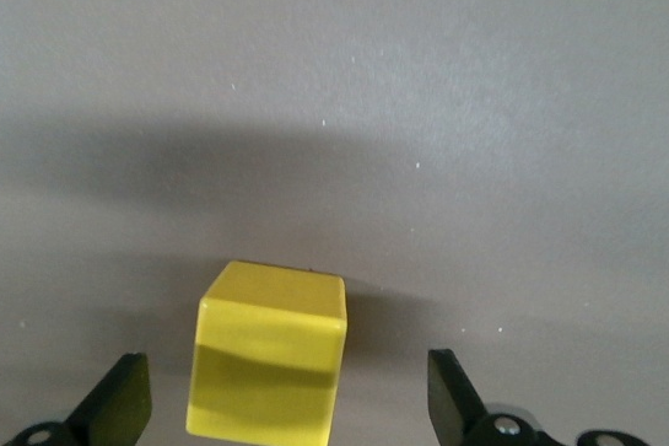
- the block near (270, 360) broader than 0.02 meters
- yes
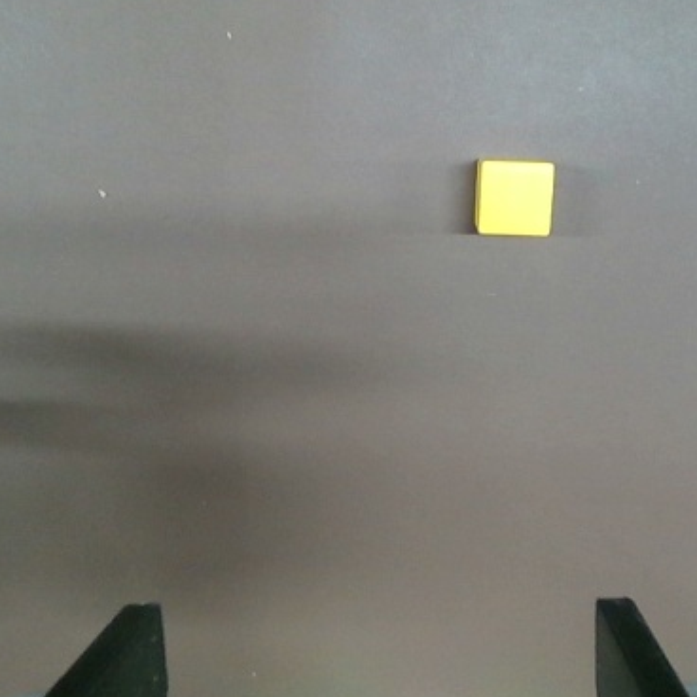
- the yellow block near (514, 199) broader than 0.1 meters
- no
